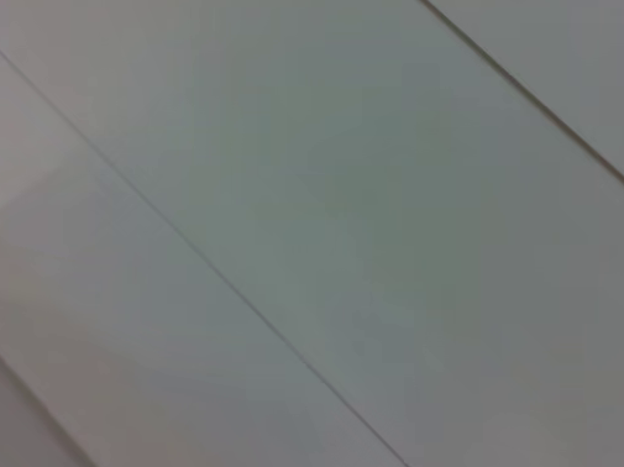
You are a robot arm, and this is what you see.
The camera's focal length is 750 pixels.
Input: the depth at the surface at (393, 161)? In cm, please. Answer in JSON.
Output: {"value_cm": 50.6}
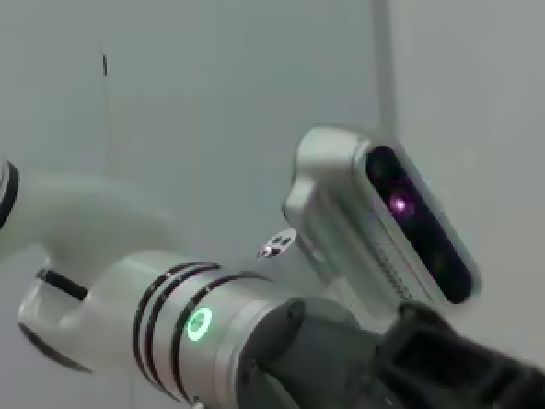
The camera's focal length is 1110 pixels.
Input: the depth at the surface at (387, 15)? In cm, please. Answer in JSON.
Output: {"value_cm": 147.2}
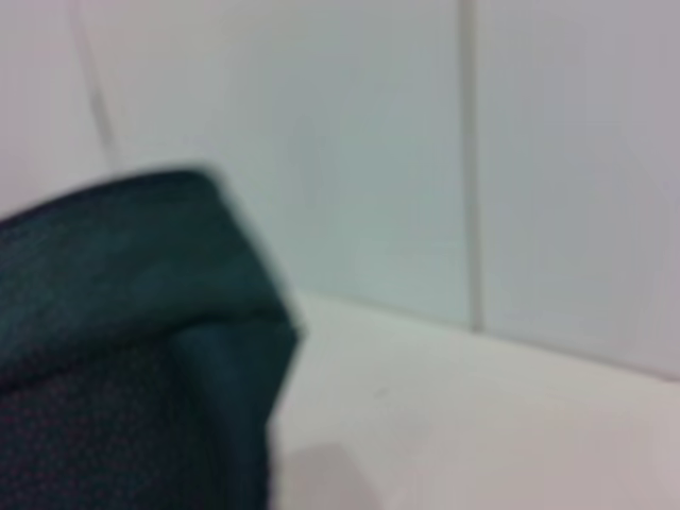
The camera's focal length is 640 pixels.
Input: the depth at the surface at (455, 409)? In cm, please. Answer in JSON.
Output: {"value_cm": 34.6}
